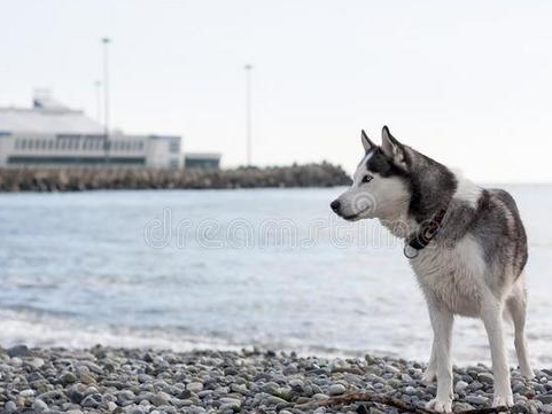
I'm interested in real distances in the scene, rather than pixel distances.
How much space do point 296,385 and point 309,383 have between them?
0.11m

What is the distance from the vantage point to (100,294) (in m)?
16.4

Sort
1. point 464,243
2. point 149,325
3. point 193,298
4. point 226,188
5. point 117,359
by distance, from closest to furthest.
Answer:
point 464,243 < point 117,359 < point 149,325 < point 193,298 < point 226,188

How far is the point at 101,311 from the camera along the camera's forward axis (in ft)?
47.6

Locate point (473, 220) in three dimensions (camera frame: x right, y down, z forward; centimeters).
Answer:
(115, 8, 571)

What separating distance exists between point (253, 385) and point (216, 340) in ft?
17.2

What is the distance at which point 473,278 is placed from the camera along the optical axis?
18.5 ft

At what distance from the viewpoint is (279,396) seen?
20.6 ft

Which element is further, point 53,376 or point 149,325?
point 149,325

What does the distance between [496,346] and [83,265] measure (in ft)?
55.6

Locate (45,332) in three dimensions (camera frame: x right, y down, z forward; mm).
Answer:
(-2883, 1564, 12299)

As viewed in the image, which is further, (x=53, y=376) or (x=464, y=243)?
(x=53, y=376)

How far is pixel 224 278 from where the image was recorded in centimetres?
1884

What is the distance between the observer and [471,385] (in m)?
6.44

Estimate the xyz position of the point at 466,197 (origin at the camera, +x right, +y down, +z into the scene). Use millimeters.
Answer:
(1119, -54, 5735)

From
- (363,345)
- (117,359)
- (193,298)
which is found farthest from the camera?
(193,298)

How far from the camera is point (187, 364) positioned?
26.1 ft

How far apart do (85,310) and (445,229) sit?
9803 millimetres

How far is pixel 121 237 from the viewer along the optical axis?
30.5 metres

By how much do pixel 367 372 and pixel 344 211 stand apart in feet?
6.58

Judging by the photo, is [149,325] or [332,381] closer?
[332,381]

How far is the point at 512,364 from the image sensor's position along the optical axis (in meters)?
9.20

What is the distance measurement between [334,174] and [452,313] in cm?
6321
